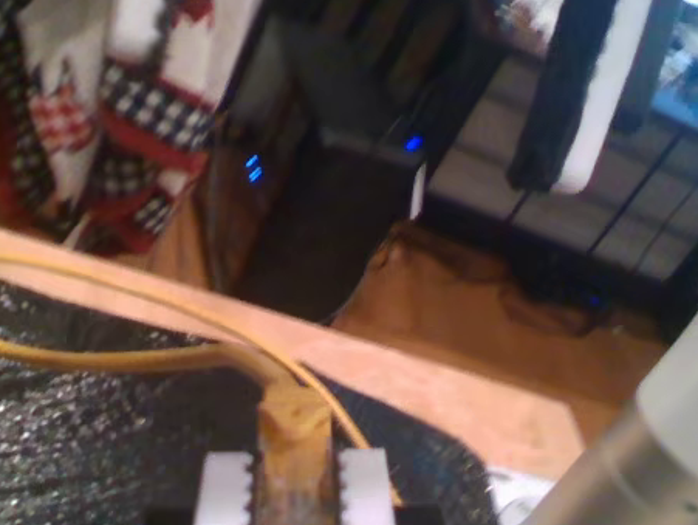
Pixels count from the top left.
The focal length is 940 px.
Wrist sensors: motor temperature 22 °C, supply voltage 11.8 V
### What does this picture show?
A tilted, slightly blurry indoor view shows a yellow cable and its connector between two pale gripper jaws, with dark furniture, small blue lights and patterned fabric in the background.

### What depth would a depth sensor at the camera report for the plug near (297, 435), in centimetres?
13.0cm

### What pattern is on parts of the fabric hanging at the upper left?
A checked pattern

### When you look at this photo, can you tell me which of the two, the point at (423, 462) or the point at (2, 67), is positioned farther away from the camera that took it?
the point at (2, 67)

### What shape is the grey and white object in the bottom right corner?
Roughly cylindrical

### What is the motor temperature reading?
The motor temperature is 22 °C.

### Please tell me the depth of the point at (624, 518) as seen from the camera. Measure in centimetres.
56.4cm

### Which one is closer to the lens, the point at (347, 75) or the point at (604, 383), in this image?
the point at (347, 75)

